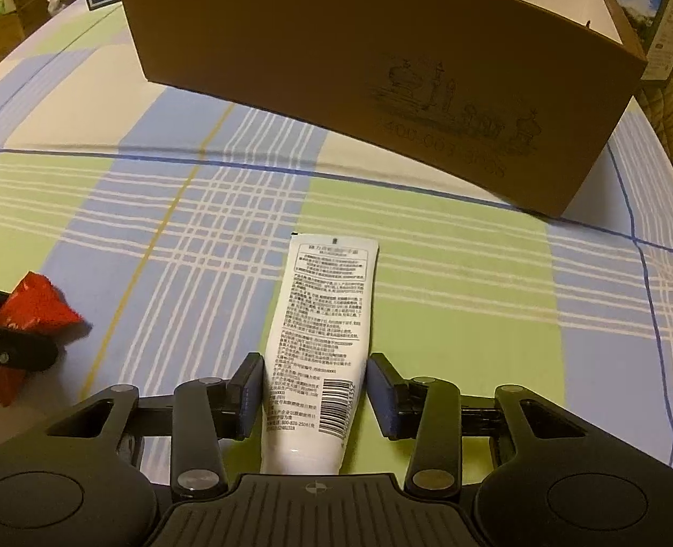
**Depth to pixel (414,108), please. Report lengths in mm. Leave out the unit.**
207

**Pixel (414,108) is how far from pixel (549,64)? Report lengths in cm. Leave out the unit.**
8.2

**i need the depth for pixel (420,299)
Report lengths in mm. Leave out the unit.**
191

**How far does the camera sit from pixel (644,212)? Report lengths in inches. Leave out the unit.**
9.0

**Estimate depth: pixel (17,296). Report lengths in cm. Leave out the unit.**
15.6

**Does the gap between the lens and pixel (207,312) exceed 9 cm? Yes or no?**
Yes

